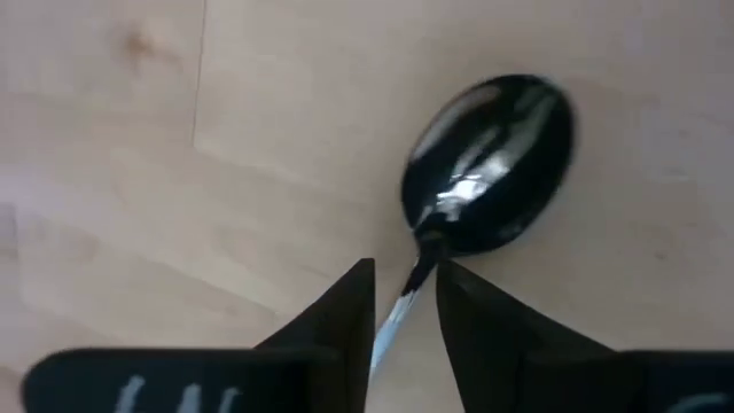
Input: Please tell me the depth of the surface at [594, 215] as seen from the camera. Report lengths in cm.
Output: 8.5 centimetres
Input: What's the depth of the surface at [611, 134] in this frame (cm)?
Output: 8.0 centimetres
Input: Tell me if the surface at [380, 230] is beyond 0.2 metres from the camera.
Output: no
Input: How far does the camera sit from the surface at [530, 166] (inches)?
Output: 3.3 inches
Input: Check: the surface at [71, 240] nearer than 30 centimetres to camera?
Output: yes
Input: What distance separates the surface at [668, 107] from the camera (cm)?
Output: 7.6 centimetres
